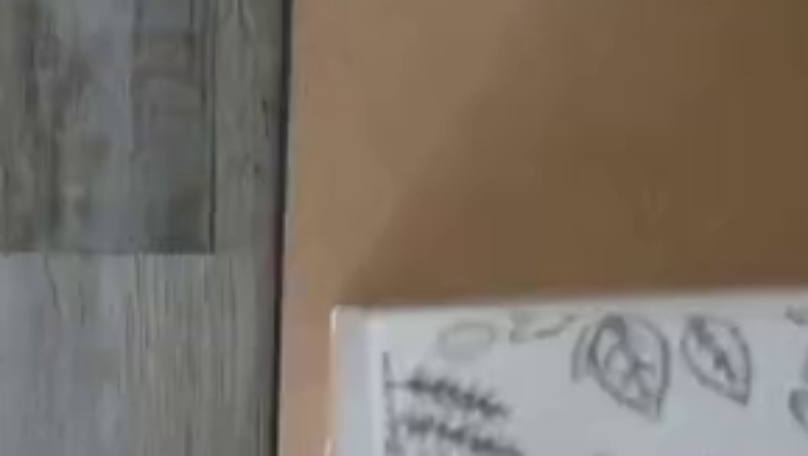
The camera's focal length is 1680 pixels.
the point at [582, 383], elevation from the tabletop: 18.3 cm
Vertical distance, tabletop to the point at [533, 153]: 0.0 cm
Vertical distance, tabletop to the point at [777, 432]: 18.4 cm
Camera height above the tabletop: 33.5 cm
